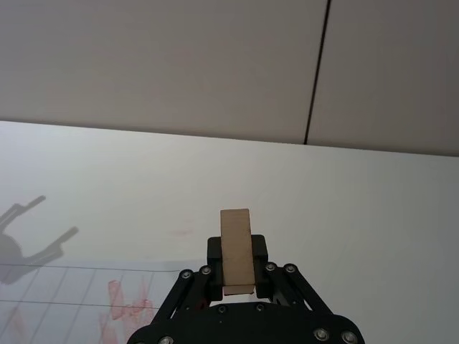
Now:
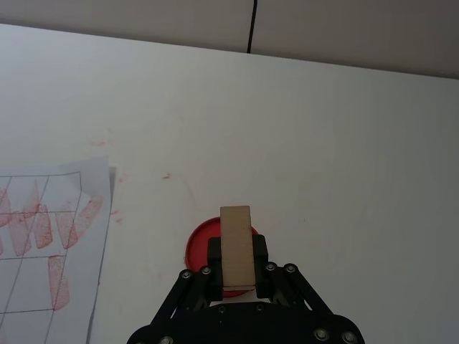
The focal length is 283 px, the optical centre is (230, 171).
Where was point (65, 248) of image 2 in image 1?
hidden
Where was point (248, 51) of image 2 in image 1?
[305, 142]
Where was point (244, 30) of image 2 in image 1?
[302, 126]
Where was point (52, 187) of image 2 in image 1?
[154, 281]
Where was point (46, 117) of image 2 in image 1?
[145, 218]
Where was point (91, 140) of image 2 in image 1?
[182, 236]
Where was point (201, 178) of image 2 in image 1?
hidden
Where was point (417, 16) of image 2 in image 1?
out of view
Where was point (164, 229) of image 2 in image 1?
hidden
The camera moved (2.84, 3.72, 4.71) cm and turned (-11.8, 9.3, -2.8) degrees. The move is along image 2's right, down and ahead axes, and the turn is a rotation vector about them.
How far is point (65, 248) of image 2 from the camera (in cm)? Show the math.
In image 1: hidden, so can't triangulate
Estimated depth ≈ 23.3 cm
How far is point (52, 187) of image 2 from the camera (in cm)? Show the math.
In image 1: (154, 281)
Lens distortion: small
Without the rotation = (154, 281) rotated by (11.8, -9.3, 2.8) degrees = (104, 217)
Shift in x = 104 − 52 = 52 px
Pixels from centre = 104 − 230 = -126 px
Depth = (focal length × move right − pixels from centre × move ahead) / shift = (283 × 2.84 − (-126) × 4.71) / 52 = (803.72 − (-593.46)) / 52 = 1397.18 / 52 = 26.9 cm
